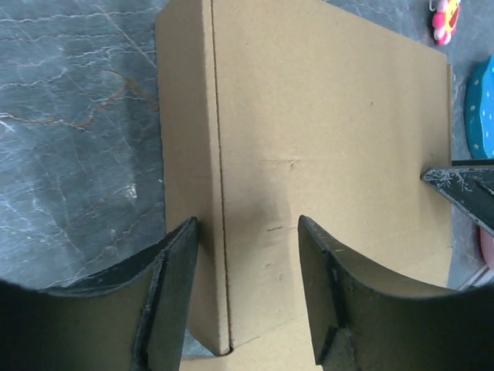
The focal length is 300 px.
Should a hand pushing the flower toy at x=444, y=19 toward the gripper rest on its left side, camera's view? no
If this photo were printed as a transparency, would the flower toy appear on the right or left when viewed face-up? right
